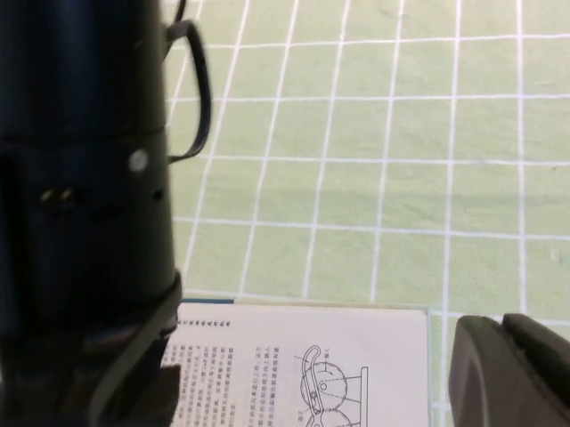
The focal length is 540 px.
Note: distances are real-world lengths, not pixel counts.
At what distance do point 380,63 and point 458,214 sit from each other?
143 millimetres

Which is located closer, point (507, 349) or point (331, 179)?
point (507, 349)

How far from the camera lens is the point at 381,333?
32.4 centimetres

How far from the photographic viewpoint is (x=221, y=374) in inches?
12.86

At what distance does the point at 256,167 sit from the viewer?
408 millimetres

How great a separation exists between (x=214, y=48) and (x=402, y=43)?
0.16 meters

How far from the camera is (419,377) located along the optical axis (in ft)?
1.02

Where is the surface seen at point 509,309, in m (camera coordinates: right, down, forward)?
(0.134, 0.053, 0.318)

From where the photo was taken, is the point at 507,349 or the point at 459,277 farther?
the point at 459,277

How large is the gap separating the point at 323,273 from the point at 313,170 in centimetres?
8.2

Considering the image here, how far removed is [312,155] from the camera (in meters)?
0.40

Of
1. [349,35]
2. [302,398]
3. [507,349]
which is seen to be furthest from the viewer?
[349,35]

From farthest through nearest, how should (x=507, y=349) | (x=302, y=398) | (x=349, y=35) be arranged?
(x=349, y=35) > (x=302, y=398) > (x=507, y=349)

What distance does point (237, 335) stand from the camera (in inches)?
13.25

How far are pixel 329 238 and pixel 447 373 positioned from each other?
0.370ft

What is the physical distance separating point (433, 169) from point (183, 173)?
189 mm

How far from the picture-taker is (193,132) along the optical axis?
0.44 meters

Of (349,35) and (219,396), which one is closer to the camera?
(219,396)

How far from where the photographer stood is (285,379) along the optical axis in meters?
0.32

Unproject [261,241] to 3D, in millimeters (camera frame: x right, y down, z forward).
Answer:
(-15, 16, 375)

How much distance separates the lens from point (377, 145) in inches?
15.42

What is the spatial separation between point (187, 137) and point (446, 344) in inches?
9.97

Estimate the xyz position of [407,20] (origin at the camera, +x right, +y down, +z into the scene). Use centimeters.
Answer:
(10.0, -15.9, 43.4)
